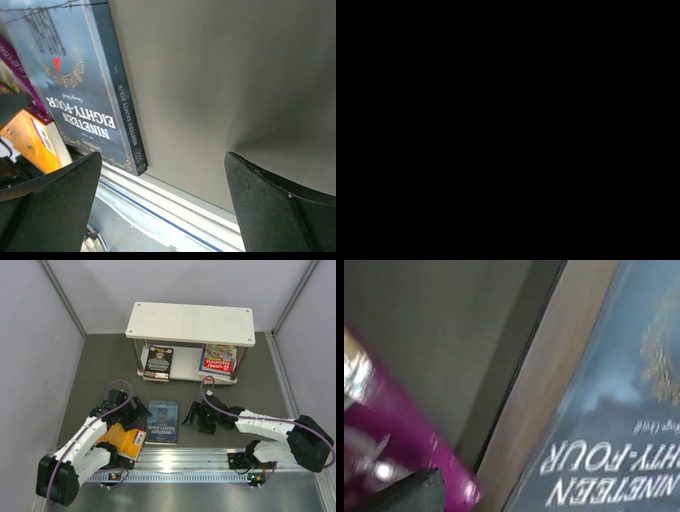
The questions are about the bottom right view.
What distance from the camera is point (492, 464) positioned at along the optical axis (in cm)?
19.5

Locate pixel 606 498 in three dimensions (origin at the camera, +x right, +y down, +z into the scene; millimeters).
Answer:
(44, 52, 225)

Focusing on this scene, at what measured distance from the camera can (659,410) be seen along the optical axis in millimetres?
206

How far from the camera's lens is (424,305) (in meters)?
0.153

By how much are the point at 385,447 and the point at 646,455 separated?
12.3cm

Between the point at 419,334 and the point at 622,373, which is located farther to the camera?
the point at 622,373

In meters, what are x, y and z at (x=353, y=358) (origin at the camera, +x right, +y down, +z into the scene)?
(-0.038, -0.006, 0.129)

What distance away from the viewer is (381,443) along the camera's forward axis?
146 mm

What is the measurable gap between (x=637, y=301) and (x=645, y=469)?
0.095 metres

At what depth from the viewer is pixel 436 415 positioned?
7.00 inches

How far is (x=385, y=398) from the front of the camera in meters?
0.139

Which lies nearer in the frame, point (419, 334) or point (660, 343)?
point (419, 334)

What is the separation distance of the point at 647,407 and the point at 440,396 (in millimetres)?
84

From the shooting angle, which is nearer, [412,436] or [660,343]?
[412,436]

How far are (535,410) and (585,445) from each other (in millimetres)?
30

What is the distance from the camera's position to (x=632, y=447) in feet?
0.695

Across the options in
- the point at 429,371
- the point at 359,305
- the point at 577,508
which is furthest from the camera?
the point at 577,508

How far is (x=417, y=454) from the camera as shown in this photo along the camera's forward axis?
0.155 meters

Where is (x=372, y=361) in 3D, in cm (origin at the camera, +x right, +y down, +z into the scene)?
(-3.5, -0.6, 13.4)

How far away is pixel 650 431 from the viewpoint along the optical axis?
0.695 ft

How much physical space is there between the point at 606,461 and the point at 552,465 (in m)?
0.031

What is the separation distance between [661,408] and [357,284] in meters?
0.128

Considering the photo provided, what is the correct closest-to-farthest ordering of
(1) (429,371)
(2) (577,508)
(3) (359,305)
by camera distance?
(3) (359,305), (1) (429,371), (2) (577,508)
